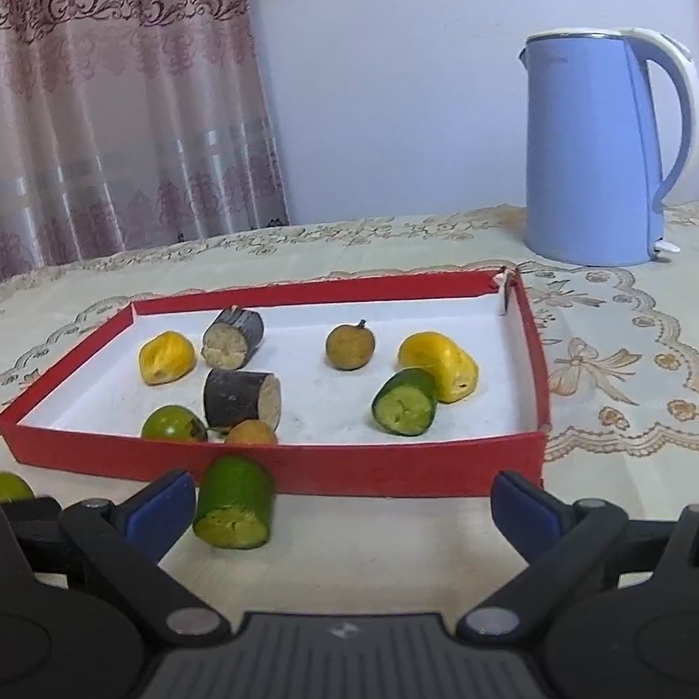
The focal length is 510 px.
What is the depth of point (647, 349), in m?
0.297
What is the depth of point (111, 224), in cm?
107.4
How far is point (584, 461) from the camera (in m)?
0.220
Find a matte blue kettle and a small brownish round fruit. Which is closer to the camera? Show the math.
Matte blue kettle: pixel (596, 187), depth ≈ 42.1 cm
Small brownish round fruit: pixel (349, 347), depth ≈ 31.9 cm
Compare the depths: 31.9 < 42.1
Answer: small brownish round fruit
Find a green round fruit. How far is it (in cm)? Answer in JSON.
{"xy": [3, 486], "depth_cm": 19.4}
